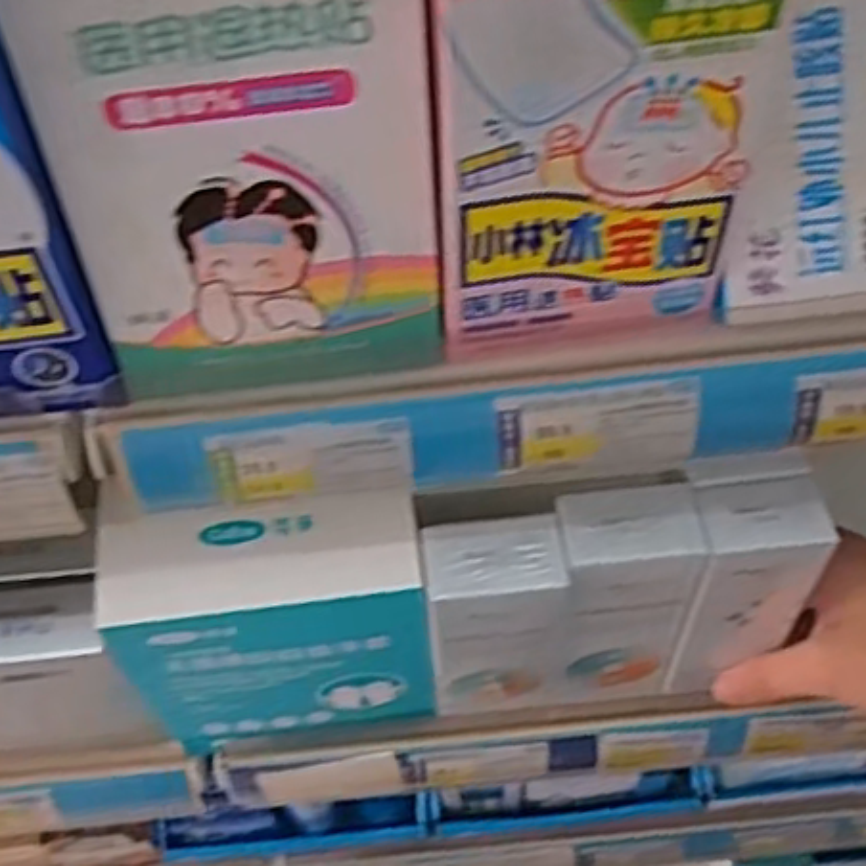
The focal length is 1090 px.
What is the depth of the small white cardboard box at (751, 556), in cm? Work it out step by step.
Endpoints: (729, 456), (707, 690)
True size ≈ 9.5 cm
Apparent size = √((729 - 707)² + (690 - 456)²) = 235 px
Depth = focal length × true size / apparent size = 1090 × 9.5 / 235 = 44.1 cm
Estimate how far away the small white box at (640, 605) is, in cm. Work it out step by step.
Endpoints: (631, 487), (631, 697)
True size ≈ 8.6 cm
Apparent size = 697 - 487 = 210 px
Depth = focal length × true size / apparent size = 1090 × 8.6 / 210 = 44.6 cm
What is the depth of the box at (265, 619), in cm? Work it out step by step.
Endpoints: (94, 619), (429, 619)
True size ≈ 13.9 cm
Apparent size = 429 - 94 = 335 px
Depth = focal length × true size / apparent size = 1090 × 13.9 / 335 = 45.2 cm
